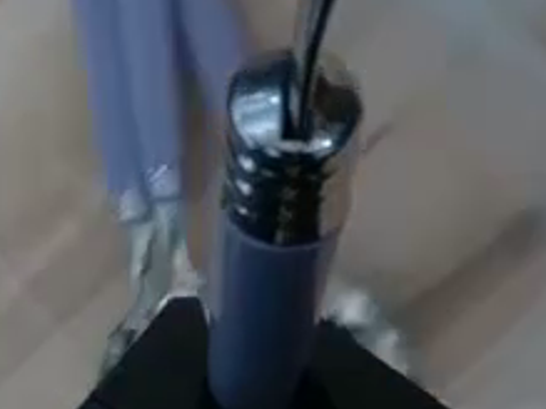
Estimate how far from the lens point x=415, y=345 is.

20.5 centimetres

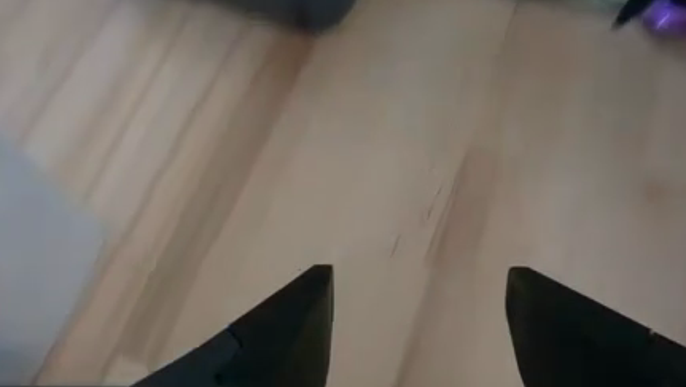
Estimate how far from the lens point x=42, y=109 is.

32.4 centimetres

